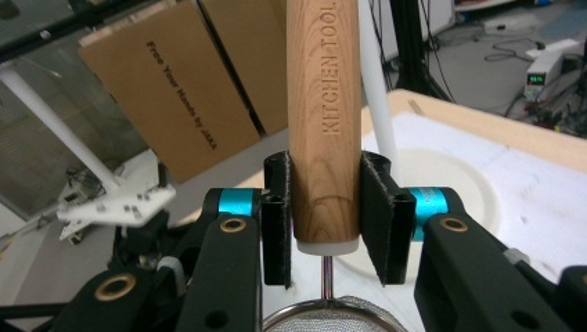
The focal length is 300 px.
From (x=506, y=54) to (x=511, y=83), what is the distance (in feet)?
1.214

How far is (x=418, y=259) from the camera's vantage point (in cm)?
30.7

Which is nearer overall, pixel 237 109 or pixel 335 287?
pixel 335 287

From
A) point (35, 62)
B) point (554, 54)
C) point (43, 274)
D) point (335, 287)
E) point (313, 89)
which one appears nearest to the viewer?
point (313, 89)

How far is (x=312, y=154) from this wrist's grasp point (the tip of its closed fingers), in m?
0.019

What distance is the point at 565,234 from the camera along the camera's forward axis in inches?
11.30

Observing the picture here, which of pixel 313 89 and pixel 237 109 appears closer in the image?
pixel 313 89

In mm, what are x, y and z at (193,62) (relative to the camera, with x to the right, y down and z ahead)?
(-562, -586, 1693)

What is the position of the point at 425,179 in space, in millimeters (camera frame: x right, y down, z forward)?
(171, 16, 386)

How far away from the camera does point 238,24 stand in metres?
1.693

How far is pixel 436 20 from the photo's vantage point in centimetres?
221.9

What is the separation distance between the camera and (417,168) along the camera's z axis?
40.6 cm

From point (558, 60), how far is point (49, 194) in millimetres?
3244

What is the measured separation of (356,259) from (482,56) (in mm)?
2127

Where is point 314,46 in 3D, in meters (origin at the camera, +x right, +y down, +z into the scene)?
(0.007, -0.039, 0.097)

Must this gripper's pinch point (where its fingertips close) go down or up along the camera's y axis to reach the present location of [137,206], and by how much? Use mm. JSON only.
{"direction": "down", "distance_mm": 30}

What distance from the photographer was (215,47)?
170.4cm

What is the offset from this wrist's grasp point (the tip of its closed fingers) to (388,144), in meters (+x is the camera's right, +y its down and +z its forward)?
(0.090, -0.031, 0.199)

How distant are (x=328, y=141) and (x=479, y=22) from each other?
9.427ft

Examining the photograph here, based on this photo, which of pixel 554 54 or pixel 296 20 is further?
pixel 554 54

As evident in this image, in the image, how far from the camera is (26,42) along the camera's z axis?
84.3 cm

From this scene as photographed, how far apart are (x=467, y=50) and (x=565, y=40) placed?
0.509 metres

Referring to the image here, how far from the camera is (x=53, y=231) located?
2.104m

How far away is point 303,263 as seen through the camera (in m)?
0.372

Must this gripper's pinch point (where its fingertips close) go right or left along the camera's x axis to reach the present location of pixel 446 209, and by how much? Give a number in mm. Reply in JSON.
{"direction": "right", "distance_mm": 33}

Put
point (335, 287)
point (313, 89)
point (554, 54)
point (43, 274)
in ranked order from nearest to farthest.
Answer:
1. point (313, 89)
2. point (335, 287)
3. point (554, 54)
4. point (43, 274)

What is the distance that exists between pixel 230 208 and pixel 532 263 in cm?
31.9
